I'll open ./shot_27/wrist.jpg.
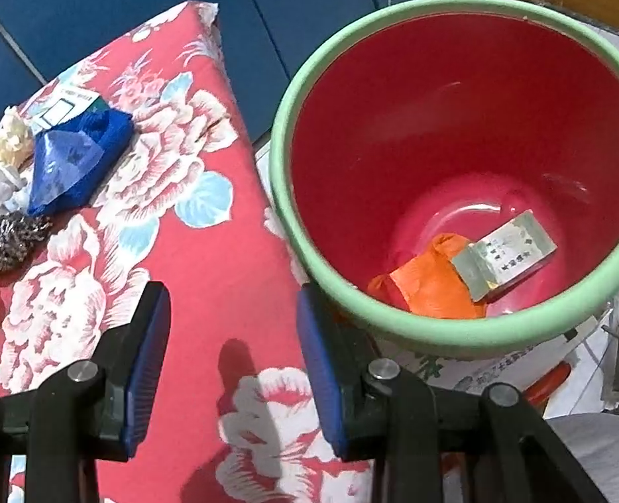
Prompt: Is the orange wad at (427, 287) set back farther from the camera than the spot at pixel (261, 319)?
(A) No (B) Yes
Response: (B) Yes

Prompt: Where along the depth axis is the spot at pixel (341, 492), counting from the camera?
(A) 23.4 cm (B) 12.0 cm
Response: (B) 12.0 cm

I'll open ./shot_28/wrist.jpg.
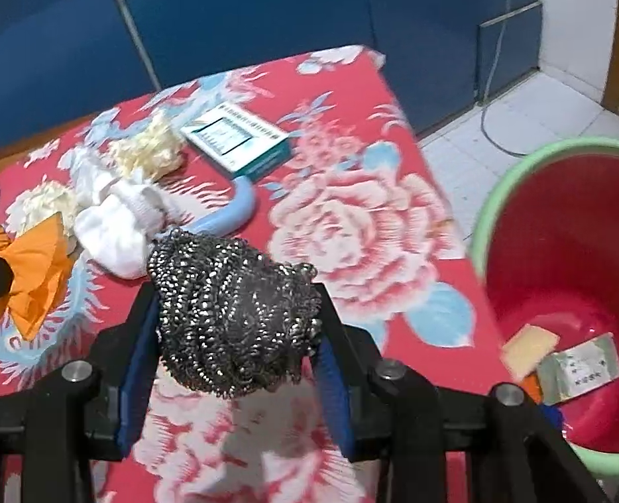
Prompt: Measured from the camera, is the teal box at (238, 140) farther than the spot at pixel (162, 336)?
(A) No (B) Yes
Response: (B) Yes

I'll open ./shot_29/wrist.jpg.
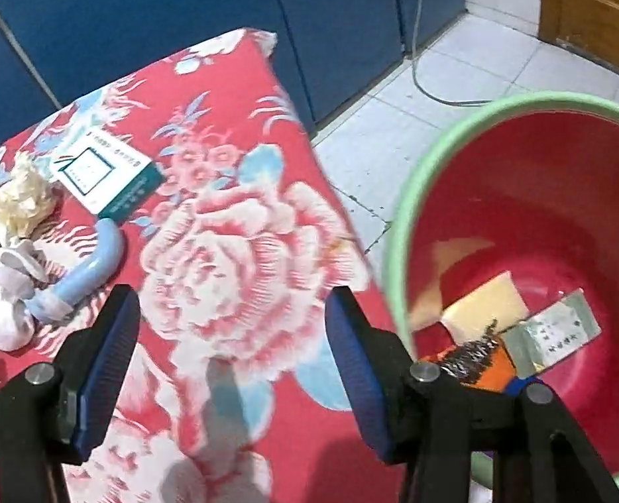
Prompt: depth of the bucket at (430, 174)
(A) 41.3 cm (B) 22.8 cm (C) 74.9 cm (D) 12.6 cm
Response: (B) 22.8 cm

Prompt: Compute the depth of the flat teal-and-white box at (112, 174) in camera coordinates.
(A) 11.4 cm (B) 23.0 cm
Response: (B) 23.0 cm

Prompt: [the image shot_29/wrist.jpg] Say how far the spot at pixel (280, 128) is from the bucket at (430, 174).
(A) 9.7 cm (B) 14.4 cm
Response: (A) 9.7 cm

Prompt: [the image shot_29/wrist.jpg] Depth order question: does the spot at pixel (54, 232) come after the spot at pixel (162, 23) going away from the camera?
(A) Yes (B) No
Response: (B) No

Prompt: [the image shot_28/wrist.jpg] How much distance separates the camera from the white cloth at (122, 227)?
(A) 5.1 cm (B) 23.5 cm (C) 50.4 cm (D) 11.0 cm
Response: (B) 23.5 cm

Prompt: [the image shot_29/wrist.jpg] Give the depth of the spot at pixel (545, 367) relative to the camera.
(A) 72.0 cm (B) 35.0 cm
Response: (B) 35.0 cm

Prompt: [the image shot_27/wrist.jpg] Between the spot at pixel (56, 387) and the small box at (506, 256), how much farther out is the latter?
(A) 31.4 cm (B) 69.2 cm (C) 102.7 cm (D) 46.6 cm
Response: (A) 31.4 cm

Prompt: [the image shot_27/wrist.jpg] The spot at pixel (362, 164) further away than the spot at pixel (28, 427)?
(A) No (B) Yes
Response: (B) Yes

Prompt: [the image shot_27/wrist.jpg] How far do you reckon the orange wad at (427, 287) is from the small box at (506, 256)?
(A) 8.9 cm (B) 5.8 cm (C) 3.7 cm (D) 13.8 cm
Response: (A) 8.9 cm

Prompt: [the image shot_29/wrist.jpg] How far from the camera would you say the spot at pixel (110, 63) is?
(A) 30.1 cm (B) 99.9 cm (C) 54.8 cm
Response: (C) 54.8 cm

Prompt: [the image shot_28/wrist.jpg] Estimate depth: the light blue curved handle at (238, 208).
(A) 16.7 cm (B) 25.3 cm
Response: (B) 25.3 cm

